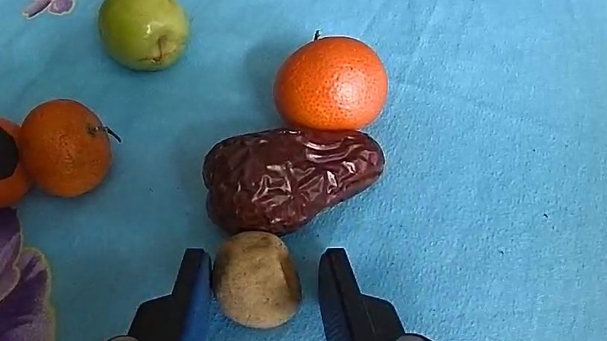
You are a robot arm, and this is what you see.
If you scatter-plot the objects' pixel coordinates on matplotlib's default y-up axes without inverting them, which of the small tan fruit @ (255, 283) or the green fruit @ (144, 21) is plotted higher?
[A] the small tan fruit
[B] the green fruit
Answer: A
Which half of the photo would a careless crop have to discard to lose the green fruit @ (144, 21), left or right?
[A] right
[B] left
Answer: B
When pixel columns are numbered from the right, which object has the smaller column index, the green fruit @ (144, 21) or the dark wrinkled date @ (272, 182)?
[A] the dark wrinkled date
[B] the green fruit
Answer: A
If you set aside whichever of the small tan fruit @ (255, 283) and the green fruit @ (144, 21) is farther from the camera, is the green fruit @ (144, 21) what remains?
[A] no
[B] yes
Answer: A
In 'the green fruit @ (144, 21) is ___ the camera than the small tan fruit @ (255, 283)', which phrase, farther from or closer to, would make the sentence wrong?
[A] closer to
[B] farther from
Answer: A
